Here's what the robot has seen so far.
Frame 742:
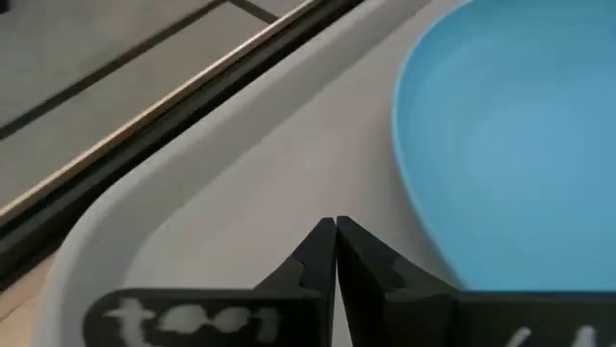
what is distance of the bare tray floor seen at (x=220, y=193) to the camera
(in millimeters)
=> 168 millimetres
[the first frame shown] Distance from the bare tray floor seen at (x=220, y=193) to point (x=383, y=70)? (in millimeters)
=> 136 millimetres
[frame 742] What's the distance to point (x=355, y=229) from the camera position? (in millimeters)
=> 93 millimetres
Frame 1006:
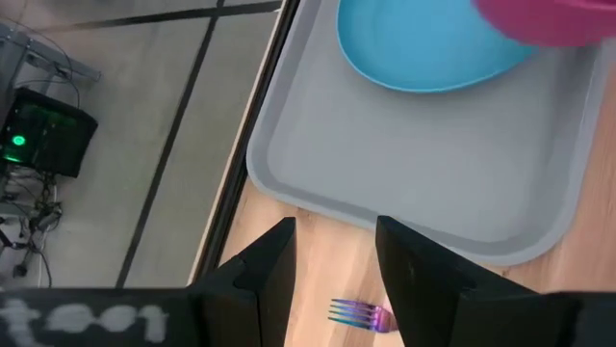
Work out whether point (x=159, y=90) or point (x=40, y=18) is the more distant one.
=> Point (x=40, y=18)
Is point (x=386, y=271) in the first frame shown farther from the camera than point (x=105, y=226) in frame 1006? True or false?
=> False
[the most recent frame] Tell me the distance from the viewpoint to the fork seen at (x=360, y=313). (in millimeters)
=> 327 millimetres
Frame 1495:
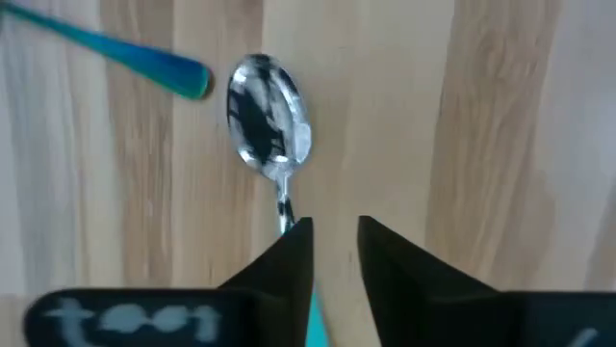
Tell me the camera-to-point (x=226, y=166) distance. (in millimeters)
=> 162 millimetres
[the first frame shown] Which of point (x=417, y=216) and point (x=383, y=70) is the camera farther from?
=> Point (x=383, y=70)
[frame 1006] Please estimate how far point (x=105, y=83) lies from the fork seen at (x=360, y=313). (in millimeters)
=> 2948 millimetres
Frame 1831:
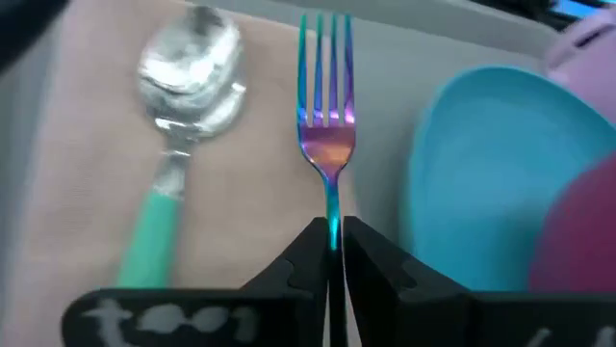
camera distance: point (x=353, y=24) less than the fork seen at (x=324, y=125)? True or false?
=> False
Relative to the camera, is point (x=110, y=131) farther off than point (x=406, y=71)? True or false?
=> False
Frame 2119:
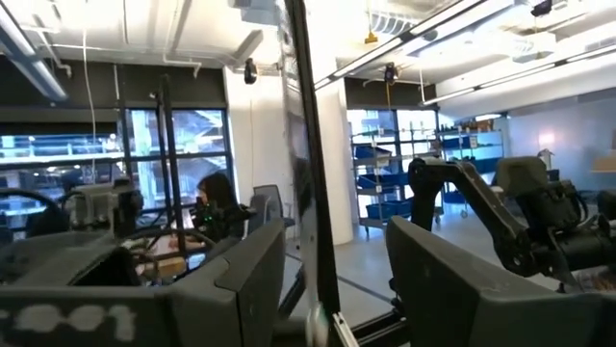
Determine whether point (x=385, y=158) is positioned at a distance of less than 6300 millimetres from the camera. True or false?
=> True
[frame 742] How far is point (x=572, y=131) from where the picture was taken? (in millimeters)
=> 181 millimetres
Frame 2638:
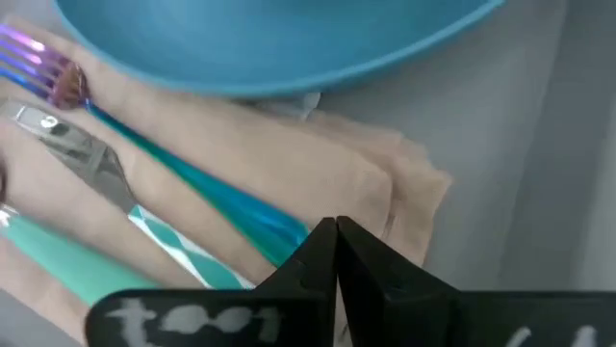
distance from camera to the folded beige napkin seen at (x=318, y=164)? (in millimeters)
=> 124 millimetres
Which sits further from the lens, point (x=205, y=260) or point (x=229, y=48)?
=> Point (x=229, y=48)
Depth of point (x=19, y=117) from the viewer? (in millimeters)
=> 158 millimetres
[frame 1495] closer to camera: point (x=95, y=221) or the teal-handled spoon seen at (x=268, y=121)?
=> The teal-handled spoon seen at (x=268, y=121)
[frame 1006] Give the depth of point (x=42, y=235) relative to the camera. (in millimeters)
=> 2340 millimetres
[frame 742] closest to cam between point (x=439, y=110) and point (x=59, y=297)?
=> Point (x=59, y=297)
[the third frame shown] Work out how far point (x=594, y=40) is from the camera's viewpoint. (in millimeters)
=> 143 millimetres
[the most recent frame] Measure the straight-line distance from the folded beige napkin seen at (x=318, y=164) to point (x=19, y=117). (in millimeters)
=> 158 millimetres
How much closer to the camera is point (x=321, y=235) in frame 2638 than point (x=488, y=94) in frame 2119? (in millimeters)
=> 4504 millimetres
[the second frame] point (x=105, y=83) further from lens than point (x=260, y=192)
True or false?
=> True
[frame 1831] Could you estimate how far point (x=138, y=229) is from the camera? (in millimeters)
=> 104 millimetres
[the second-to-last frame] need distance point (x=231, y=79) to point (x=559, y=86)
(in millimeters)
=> 4269 millimetres
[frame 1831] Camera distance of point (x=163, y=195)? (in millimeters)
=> 115 millimetres
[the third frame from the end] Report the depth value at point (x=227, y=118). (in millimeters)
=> 138 millimetres
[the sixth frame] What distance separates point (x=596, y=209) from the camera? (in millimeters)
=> 106 millimetres
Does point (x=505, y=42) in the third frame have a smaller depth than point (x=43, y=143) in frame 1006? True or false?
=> True
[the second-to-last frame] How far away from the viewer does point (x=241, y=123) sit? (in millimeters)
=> 3993 millimetres
